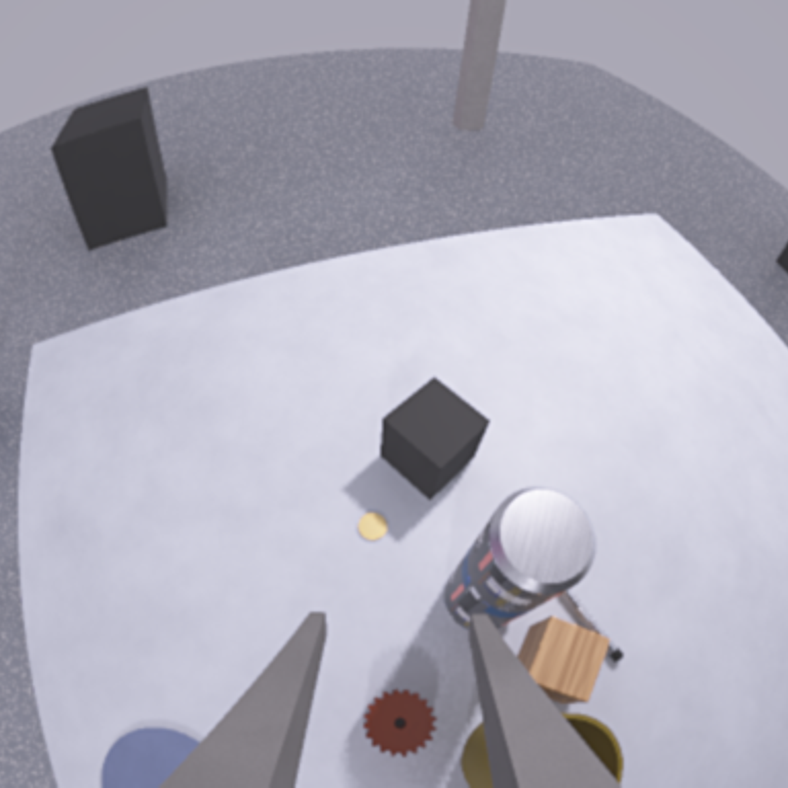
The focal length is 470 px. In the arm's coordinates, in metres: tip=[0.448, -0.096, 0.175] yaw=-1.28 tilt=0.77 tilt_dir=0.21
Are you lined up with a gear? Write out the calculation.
Gear: at (399, 735)
Where the gripper would land, going straight down: (379, 658)
Error right in the image ≈ 0.012 m
Error up in the image ≈ -0.052 m
Image right, in the arm's axes = (cos(yaw), sin(yaw)) = (cos(-1.28), sin(-1.28)) = (0.287, -0.958)
Image up, in the arm's axes = (-sin(yaw), cos(yaw)) = (0.958, 0.287)
Move = error right * image right + error up * image up = 0.012 * (0.287, -0.958) + (-0.052) * (0.958, 0.287) = (-0.046, -0.026) m
New position = tip + move = (0.448, -0.096) + (-0.046, -0.026) = (0.402, -0.122) m
Distance to move = sqrt((-0.046)^2 + (-0.026)^2) = 0.053 m
Lined up (within 0.02 m)? 0.053 >= 0.02, so no
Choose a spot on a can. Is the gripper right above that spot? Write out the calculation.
Can: at (522, 557)
Where the gripper would land, going straight down: (379, 658)
Error right in the image ≈ 0.055 m
Error up in the image ≈ 0.035 m
Image right, in the arm's axes = (cos(yaw), sin(yaw)) = (cos(-1.28), sin(-1.28)) = (0.287, -0.958)
Image up, in the arm's axes = (-sin(yaw), cos(yaw)) = (0.958, 0.287)
Move = error right * image right + error up * image up = 0.055 * (0.287, -0.958) + 0.035 * (0.958, 0.287) = (0.049, -0.043) m
New position = tip + move = (0.448, -0.096) + (0.049, -0.043) = (0.497, -0.139) m
Distance to move = sqrt(0.049^2 + (-0.043)^2) = 0.065 m
Lined up (within 0.02 m)? 0.065 >= 0.02, so no
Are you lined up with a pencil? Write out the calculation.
Pencil: at (592, 622)
Where the gripper would land, going straight down: (379, 658)
Error right in the image ≈ 0.149 m
Error up in the image ≈ 0.019 m
Image right, in the arm's axes = (cos(yaw), sin(yaw)) = (cos(-1.28), sin(-1.28)) = (0.287, -0.958)
Image up, in the arm's axes = (-sin(yaw), cos(yaw)) = (0.958, 0.287)
Move = error right * image right + error up * image up = 0.149 * (0.287, -0.958) + 0.019 * (0.958, 0.287) = (0.061, -0.137) m
New position = tip + move = (0.448, -0.096) + (0.061, -0.137) = (0.509, -0.233) m
Distance to move = sqrt(0.061^2 + (-0.137)^2) = 0.150 m
Lined up (within 0.02 m)? 0.150 >= 0.02, so no
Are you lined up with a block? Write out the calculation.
Block: at (563, 659)
Where the gripper would land, going straight down: (379, 658)
Error right in the image ≈ 0.108 m
Error up in the image ≈ -0.007 m
Image right, in the arm's axes = (cos(yaw), sin(yaw)) = (cos(-1.28), sin(-1.28)) = (0.287, -0.958)
Image up, in the arm's axes = (-sin(yaw), cos(yaw)) = (0.958, 0.287)
Move = error right * image right + error up * image up = 0.108 * (0.287, -0.958) + (-0.007) * (0.958, 0.287) = (0.024, -0.105) m
New position = tip + move = (0.448, -0.096) + (0.024, -0.105) = (0.472, -0.201) m
Distance to move = sqrt(0.024^2 + (-0.105)^2) = 0.108 m
Lined up (within 0.02 m)? 0.108 >= 0.02, so no
